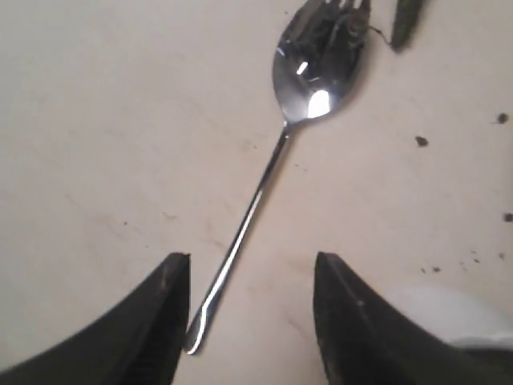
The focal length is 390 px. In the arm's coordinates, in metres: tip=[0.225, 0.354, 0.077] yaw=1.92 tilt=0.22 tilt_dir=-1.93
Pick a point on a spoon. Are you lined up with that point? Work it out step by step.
Spoon: pixel (264, 176)
Where the gripper would land: (279, 203)
Offset right in the picture ≈ -0.008 m
Offset up in the picture ≈ 0.014 m
Picture right, in the arm's axes = (cos(yaw), sin(yaw)) = (cos(1.92), sin(1.92)) = (-0.342, 0.940)
Picture up, in the arm's axes = (-sin(yaw), cos(yaw)) = (-0.940, -0.342)
Move = offset right · picture right + offset up · picture up = -0.008 · (-0.342, 0.940) + 0.014 · (-0.940, -0.342) = (-0.010, -0.012) m
New position = tip + move = (0.225, 0.354) + (-0.010, -0.012) = (0.215, 0.342) m
Length of the move = √((-0.010)² + (-0.012)²) = 0.016 m
Lined up (within 0.02 m)? 0.016 < 0.02, so yes
